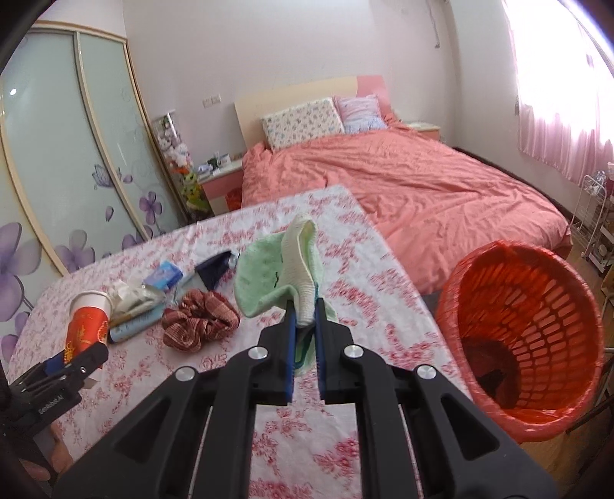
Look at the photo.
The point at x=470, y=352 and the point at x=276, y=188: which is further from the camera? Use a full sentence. Out of the point at x=470, y=352 and the point at x=276, y=188, the one further from the camera is the point at x=276, y=188.
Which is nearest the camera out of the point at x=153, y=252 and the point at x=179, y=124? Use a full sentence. Between the point at x=153, y=252 and the point at x=179, y=124, the one more in the foreground is the point at x=153, y=252.
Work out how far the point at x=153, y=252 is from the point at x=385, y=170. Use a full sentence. The point at x=153, y=252 and the point at x=385, y=170 are 114 cm apart.
